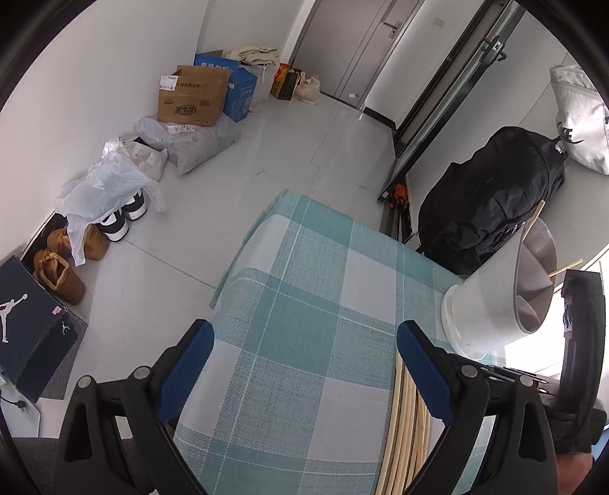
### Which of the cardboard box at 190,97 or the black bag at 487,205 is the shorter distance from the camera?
black bag

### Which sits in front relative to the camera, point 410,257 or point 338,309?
point 338,309

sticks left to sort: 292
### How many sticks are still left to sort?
There are 292 sticks left to sort.

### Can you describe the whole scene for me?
A table with a checked cloth stands in a room with a pale tiled floor, and it holds some thin wooden sticks and a divided container. Boxes, plastic bags and shoes sit along the wall on the left, and bags hang on the right. A door is at the far end, and the gripper's two fingers reach in from the bottom.

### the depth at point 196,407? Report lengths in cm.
12.8

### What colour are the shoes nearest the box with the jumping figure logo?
They are brown.

